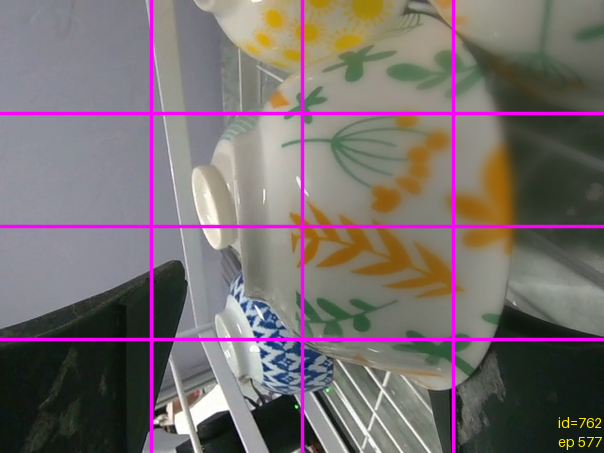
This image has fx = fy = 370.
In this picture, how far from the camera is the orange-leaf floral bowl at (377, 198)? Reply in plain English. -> Its depth is about 7.0 centimetres.
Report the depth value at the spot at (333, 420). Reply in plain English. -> About 39.5 centimetres.
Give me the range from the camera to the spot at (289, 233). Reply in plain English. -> About 7.5 centimetres.
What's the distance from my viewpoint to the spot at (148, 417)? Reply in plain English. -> 11.4 centimetres, roughly.
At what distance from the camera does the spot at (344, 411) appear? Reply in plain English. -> Estimated at 36.6 centimetres.
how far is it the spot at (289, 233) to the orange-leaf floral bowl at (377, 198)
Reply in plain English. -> Just about 1.9 centimetres.
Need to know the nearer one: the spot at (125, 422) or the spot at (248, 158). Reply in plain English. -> Closer: the spot at (248, 158)
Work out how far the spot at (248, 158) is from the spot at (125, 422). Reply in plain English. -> About 7.9 centimetres, straight-line.
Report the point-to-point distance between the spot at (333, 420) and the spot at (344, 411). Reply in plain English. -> Best guess: 3.9 centimetres.
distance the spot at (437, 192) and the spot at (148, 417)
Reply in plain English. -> Straight line: 10.8 centimetres.
